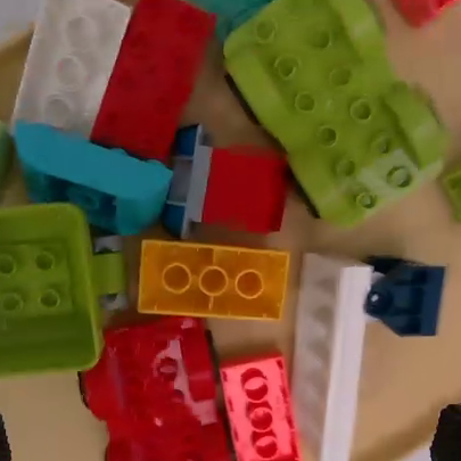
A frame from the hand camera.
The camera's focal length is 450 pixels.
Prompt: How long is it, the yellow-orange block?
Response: 2.5 in

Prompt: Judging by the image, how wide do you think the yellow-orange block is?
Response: 1.2 in

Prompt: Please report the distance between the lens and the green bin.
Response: 7.1 in

